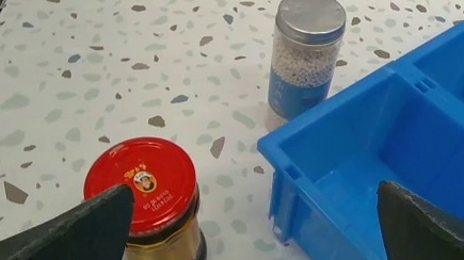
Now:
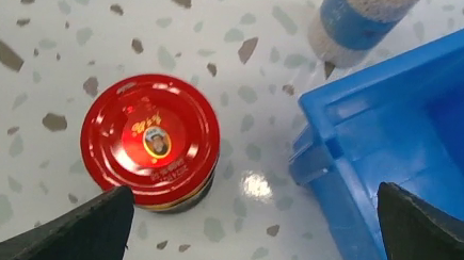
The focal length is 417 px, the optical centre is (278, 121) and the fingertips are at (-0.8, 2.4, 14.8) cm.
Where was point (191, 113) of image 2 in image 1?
[170, 158]
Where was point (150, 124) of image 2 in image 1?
[138, 170]
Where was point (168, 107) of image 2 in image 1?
[151, 157]
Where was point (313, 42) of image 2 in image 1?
[270, 128]
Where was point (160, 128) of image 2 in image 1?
[146, 172]
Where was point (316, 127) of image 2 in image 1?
[275, 160]
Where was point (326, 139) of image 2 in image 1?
[285, 167]
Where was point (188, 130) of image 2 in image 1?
[169, 170]
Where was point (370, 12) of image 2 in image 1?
[300, 80]
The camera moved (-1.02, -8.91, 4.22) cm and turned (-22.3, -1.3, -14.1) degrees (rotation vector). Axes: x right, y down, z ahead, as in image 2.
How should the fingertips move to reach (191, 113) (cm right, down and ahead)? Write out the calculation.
Same point in image 1: (170, 158)
Lens distortion: small
Without the rotation = (170, 158) rotated by (22.3, 1.3, 14.1) degrees = (189, -35)
Disparity in y = -35 - 113 = -148 px
Pixels from centre = -35 - 121 = -156 px
Depth = (focal length * move down - pixels from centre * move ahead) / disparity = (417 * (-8.91) - (-156) * 4.22) / (-148) = (-3715.47 - (-658.32)) / (-148) = -3057.15 / (-148) = 20.7 cm
Right of the camera = (x - centre x) * depth / focal length = (191 - 278) * 20.7 / 417 = -4.3 cm
Down from the camera = (y - centre y) * depth / focal length = (113 - 121) * 20.7 / 417 = -0.4 cm
From the fingertips = (right, down, depth) - fingertips = (-4.3, -0.4, 20.7) - (-0.8, 2.4, 14.8) = (-3.5, -2.8, 5.9) cm
Between the fingers? no
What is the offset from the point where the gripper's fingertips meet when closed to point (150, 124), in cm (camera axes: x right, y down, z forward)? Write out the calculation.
Same point in image 1: (138, 170)
Lens distortion: small
Without the rotation = (138, 170) rotated by (22.3, 1.3, 14.1) degrees = (155, -30)
Disparity in y = -30 - 124 = -154 px
Pixels from centre = -30 - 121 = -151 px
Depth = (focal length * move down - pixels from centre * move ahead) / disparity = (417 * (-8.91) - (-151) * 4.22) / (-154) = (-3715.47 - (-637.22)) / (-154) = -3078.25 / (-154) = 20.0 cm
Right of the camera = (x - centre x) * depth / focal length = (150 - 278) * 20.0 / 417 = -6.1 cm
Down from the camera = (y - centre y) * depth / focal length = (124 - 121) * 20.0 / 417 = 0.1 cm
From the fingertips = (right, down, depth) - fingertips = (-6.1, 0.1, 20.0) - (-0.8, 2.4, 14.8) = (-5.3, -2.3, 5.2) cm
Between the fingers? no
